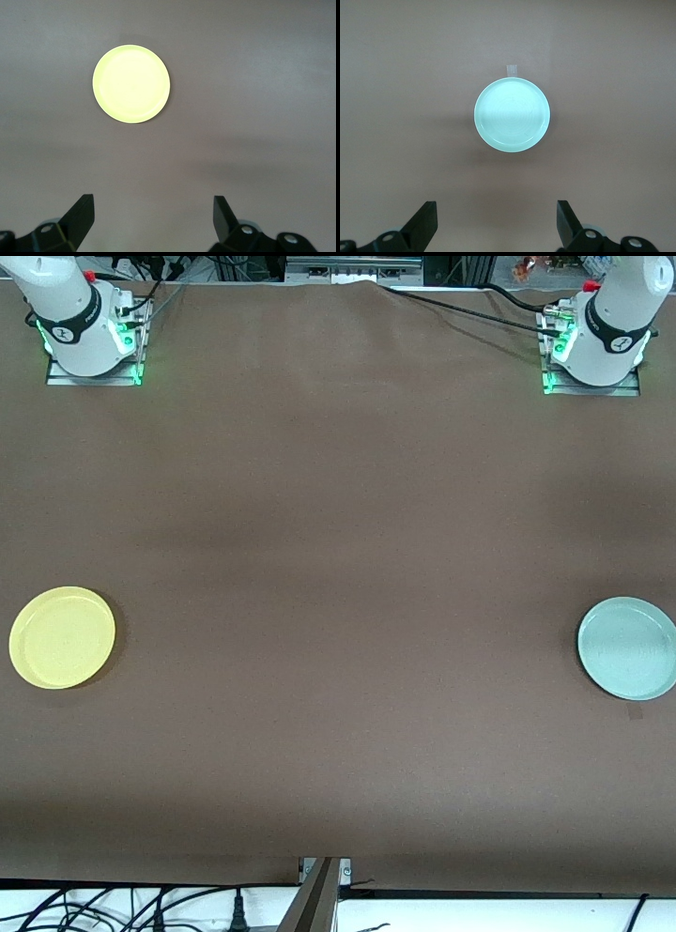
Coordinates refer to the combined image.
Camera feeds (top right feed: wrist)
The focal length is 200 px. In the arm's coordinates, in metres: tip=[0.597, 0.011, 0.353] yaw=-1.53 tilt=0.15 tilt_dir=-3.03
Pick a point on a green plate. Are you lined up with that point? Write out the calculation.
Green plate: pixel (512, 115)
Going straight down, the gripper lands at: (503, 119)
Offset right in the image ≈ 0.021 m
Offset up in the image ≈ 0.009 m
Image right, in the arm's axes = (cos(yaw), sin(yaw)) = (cos(-1.53), sin(-1.53)) = (0.041, -0.999)
Image up, in the arm's axes = (-sin(yaw), cos(yaw)) = (0.999, 0.041)
Move = offset right · image right + offset up · image up = 0.021 · (0.041, -0.999) + 0.009 · (0.999, 0.041) = (0.010, -0.021) m
Goal = tip + move = (0.597, 0.011) + (0.010, -0.021) = (0.607, -0.010) m
Distance to move = √(0.010² + (-0.021)²) = 0.023 m
Lined up (within 0.02 m)? 0.023 ≥ 0.02, so no
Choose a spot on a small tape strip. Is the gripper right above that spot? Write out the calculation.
Small tape strip: pixel (511, 70)
Going straight down, the gripper lands at: (503, 119)
Offset right in the image ≈ 0.022 m
Offset up in the image ≈ 0.118 m
Image right, in the arm's axes = (cos(yaw), sin(yaw)) = (cos(-1.53), sin(-1.53)) = (0.041, -0.999)
Image up, in the arm's axes = (-sin(yaw), cos(yaw)) = (0.999, 0.041)
Move = offset right · image right + offset up · image up = 0.022 · (0.041, -0.999) + 0.118 · (0.999, 0.041) = (0.119, -0.017) m
Goal = tip + move = (0.597, 0.011) + (0.119, -0.017) = (0.716, -0.006) m
Distance to move = √(0.119² + (-0.017)²) = 0.120 m
Lined up (within 0.02 m)? 0.120 ≥ 0.02, so no
